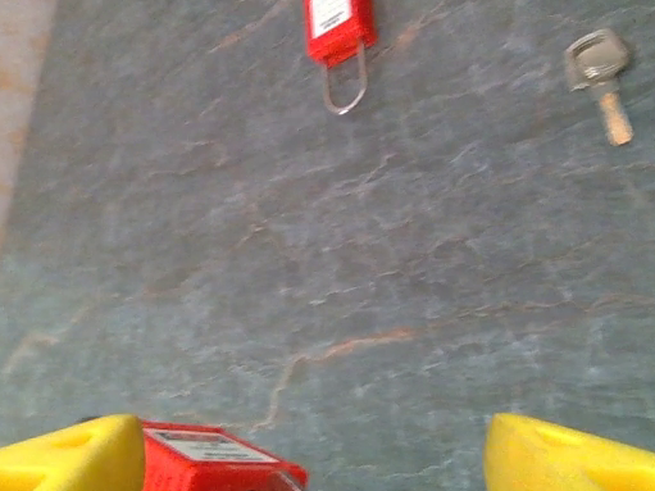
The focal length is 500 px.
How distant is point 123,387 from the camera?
388 mm

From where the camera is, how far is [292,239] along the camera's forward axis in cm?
31.0

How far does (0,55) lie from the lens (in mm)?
656

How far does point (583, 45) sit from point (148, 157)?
0.34 metres

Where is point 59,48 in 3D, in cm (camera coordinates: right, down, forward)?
(-32.9, -24.2, 60.2)

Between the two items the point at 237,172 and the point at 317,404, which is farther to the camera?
the point at 237,172

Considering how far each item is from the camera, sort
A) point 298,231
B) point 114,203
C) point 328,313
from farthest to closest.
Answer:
point 114,203 > point 298,231 > point 328,313

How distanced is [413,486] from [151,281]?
253 mm

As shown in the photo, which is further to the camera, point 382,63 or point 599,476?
point 382,63

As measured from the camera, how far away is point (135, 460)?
0.09 meters

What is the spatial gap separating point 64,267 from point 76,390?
4.95 inches

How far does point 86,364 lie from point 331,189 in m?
0.28

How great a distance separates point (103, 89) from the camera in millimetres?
507

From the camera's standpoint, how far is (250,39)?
37.4 centimetres

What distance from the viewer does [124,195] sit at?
441 mm

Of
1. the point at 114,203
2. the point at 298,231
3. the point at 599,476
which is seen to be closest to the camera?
the point at 599,476

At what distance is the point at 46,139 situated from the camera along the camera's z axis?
0.57m

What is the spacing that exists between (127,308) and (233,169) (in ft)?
0.50

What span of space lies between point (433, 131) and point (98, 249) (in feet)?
1.09

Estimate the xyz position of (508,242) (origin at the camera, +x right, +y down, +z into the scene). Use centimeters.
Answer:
(8.2, -0.1, 23.0)

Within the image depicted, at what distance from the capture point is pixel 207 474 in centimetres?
11.1

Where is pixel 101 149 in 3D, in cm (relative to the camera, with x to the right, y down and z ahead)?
(-22.2, -9.4, 48.5)

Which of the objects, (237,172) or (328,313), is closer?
(328,313)
